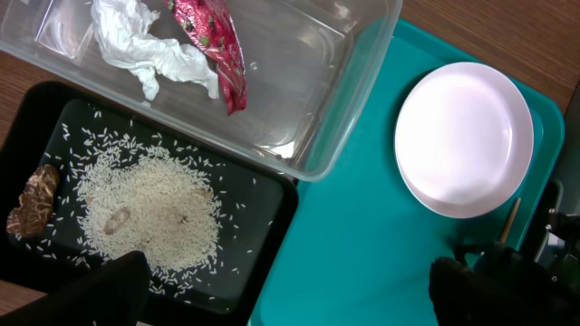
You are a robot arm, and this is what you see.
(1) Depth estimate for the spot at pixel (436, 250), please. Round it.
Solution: About 37 centimetres from the camera.
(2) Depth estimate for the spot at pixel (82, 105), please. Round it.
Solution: About 30 centimetres from the camera.
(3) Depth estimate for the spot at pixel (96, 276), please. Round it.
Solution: About 7 centimetres from the camera.
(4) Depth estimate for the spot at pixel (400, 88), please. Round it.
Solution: About 36 centimetres from the camera.
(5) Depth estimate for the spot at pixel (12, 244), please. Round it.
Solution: About 30 centimetres from the camera.
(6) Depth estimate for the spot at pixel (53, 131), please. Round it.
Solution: About 30 centimetres from the camera.
